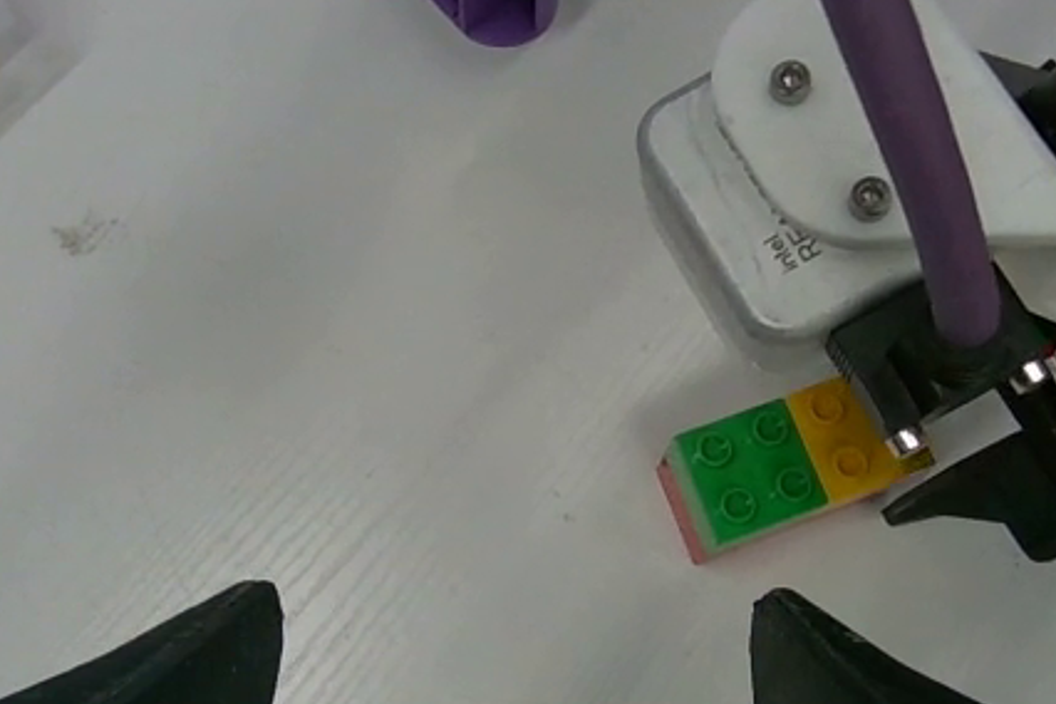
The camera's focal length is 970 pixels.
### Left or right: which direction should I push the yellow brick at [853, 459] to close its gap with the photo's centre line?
left

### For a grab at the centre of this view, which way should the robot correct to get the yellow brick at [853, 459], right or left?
right

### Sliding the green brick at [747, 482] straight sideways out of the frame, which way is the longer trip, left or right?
left

